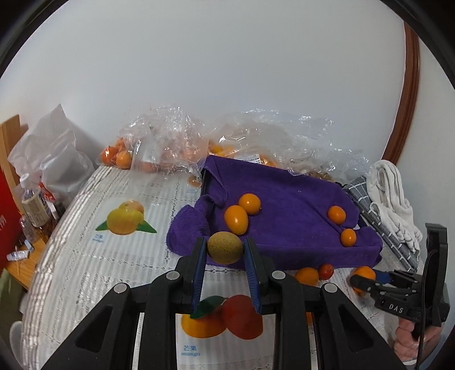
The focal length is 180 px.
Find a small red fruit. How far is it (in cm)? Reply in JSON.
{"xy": [326, 270], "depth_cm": 19.0}
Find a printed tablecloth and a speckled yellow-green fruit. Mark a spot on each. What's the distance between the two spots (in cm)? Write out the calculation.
Printed tablecloth: pixel (85, 256), depth ≈ 15.3 cm
Speckled yellow-green fruit: pixel (224, 247), depth ≈ 11.6 cm
Offset across the image ≈ 17.3 cm
Depth offset = 15.3 − 11.6 = 3.7 cm
Distance = √(offset across the image² + depth offset²) = √(17.3² + 3.7²) = 17.7 cm
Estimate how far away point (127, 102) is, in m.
0.34
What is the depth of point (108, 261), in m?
0.16
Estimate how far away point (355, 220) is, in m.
0.29
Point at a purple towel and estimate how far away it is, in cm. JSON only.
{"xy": [284, 210], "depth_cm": 29.8}
